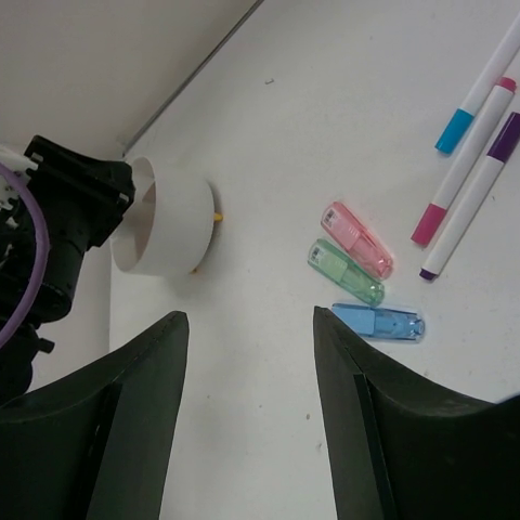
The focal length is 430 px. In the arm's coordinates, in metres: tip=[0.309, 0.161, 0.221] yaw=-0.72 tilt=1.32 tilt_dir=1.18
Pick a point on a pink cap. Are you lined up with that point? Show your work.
Pink cap: at (434, 213)
Spot straight below the gripper: (508, 345)
Gap right in the picture ≈ -0.030 m
Gap up in the picture ≈ 0.095 m
Picture right, in the arm's axes = (cos(yaw), sin(yaw)) = (cos(-0.72), sin(-0.72)) = (0.752, -0.659)
Picture up, in the arm's axes = (-sin(yaw), cos(yaw)) = (0.659, 0.752)
Move = gap right × picture right + gap up × picture up = -0.030 × (0.752, -0.659) + 0.095 × (0.659, 0.752) = (0.040, 0.091) m
Target = tip + move = (0.309, 0.161) + (0.040, 0.091) = (0.349, 0.252) m
Distance to move = √(0.040² + 0.091²) = 0.099 m
Lined up (within 0.02 m)? 0.099 ≥ 0.02, so no
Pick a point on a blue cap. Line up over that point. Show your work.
Blue cap: at (462, 119)
Spot straight below the gripper: (508, 345)
Gap right in the picture ≈ 0.001 m
Gap up in the picture ≈ 0.155 m
Picture right, in the arm's axes = (cos(yaw), sin(yaw)) = (cos(-0.72), sin(-0.72)) = (0.752, -0.659)
Picture up, in the arm's axes = (-sin(yaw), cos(yaw)) = (0.659, 0.752)
Move = gap right × picture right + gap up × picture up = 0.001 × (0.752, -0.659) + 0.155 × (0.659, 0.752) = (0.103, 0.116) m
Target = tip + move = (0.309, 0.161) + (0.103, 0.116) = (0.412, 0.277) m
Distance to move = √(0.103² + 0.116²) = 0.155 m
Lined up to begin with (within 0.02 m)? 0.155 ≥ 0.02, so no
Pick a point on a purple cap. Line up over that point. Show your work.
Purple cap: at (515, 127)
Spot straight below the gripper: (508, 345)
Gap right in the picture ≈ 0.031 m
Gap up in the picture ≈ 0.134 m
Picture right, in the arm's axes = (cos(yaw), sin(yaw)) = (cos(-0.72), sin(-0.72)) = (0.752, -0.659)
Picture up, in the arm's axes = (-sin(yaw), cos(yaw)) = (0.659, 0.752)
Move = gap right × picture right + gap up × picture up = 0.031 × (0.752, -0.659) + 0.134 × (0.659, 0.752) = (0.112, 0.080) m
Target = tip + move = (0.309, 0.161) + (0.112, 0.080) = (0.421, 0.241) m
Distance to move = √(0.112² + 0.080²) = 0.138 m
Lined up to begin with (within 0.02 m)? 0.138 ≥ 0.02, so no
